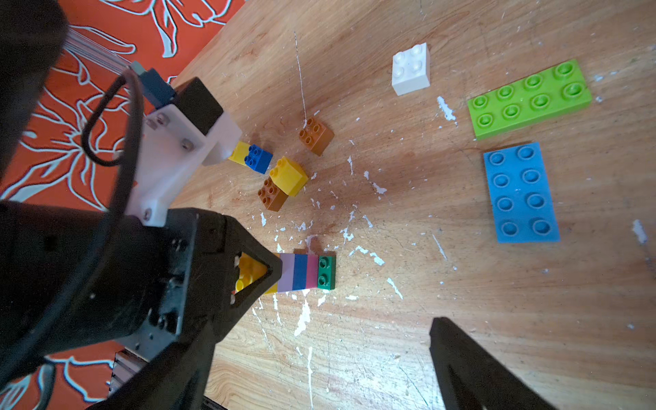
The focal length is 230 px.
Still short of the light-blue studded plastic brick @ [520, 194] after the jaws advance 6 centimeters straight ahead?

yes

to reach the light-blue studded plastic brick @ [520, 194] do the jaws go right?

yes

